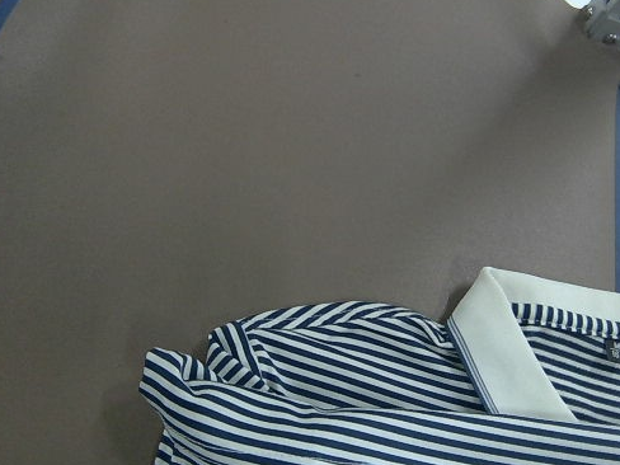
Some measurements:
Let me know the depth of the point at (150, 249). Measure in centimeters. Maybe 31 cm.
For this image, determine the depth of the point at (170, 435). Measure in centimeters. Looks like 25 cm.
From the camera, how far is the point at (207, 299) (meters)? I'd say 0.30 m.
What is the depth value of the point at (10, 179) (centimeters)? Depth: 31 cm.
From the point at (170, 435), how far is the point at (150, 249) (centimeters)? Roughly 10 cm in a straight line.
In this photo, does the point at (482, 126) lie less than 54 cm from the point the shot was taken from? Yes.
